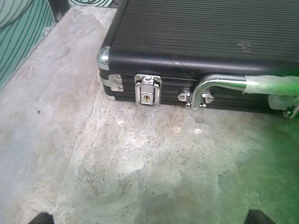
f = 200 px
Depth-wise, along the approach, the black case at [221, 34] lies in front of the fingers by 0.15 m.
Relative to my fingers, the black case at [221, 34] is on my right.
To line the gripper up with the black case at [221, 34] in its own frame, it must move 0.06 m up.
